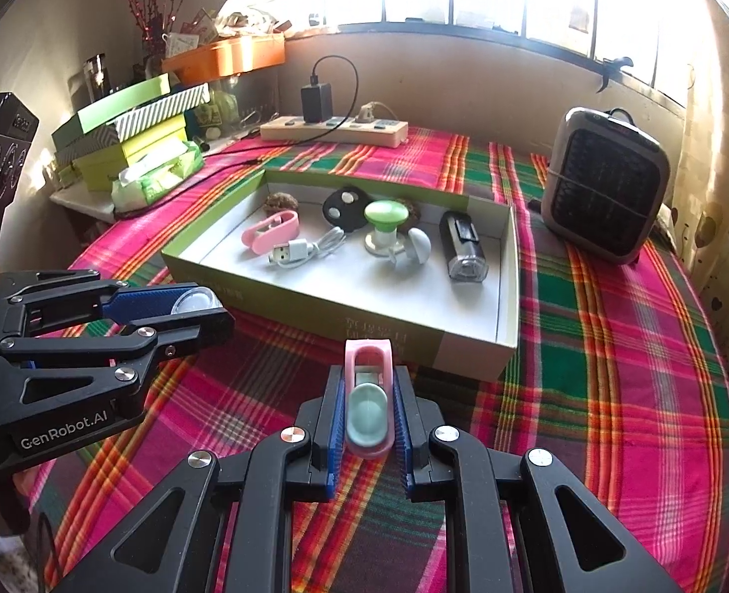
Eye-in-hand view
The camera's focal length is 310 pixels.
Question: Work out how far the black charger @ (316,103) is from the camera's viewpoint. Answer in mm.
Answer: around 427 millimetres

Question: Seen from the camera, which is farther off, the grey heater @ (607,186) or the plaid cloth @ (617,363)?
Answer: the grey heater

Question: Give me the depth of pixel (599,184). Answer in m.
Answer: around 0.196 metres

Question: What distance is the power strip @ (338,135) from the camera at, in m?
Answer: around 0.432 metres

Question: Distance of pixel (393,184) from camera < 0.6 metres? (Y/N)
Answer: Y

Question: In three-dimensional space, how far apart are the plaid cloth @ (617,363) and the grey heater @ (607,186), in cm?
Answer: around 15.0 centimetres

